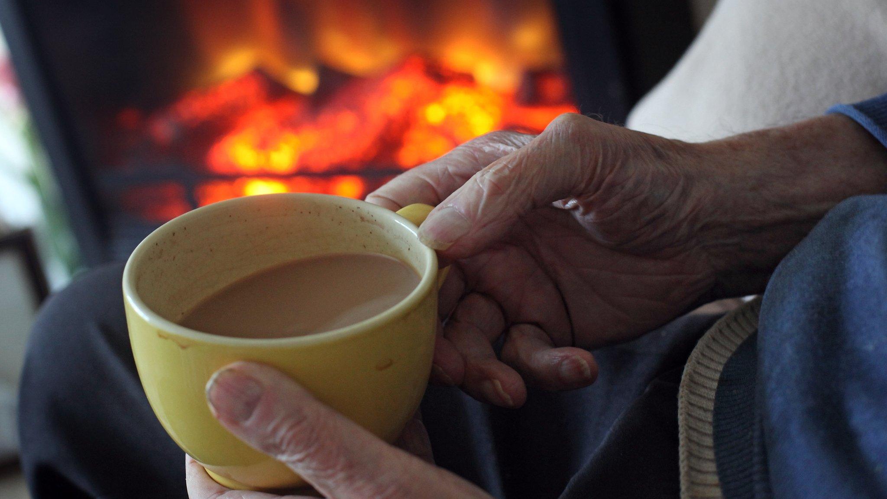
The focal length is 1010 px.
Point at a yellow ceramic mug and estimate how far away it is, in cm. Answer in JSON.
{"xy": [315, 361], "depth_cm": 31.0}
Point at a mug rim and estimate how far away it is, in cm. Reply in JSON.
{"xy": [280, 342], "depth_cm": 30.7}
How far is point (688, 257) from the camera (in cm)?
44.2
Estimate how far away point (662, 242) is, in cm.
43.6
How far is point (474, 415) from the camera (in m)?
0.424
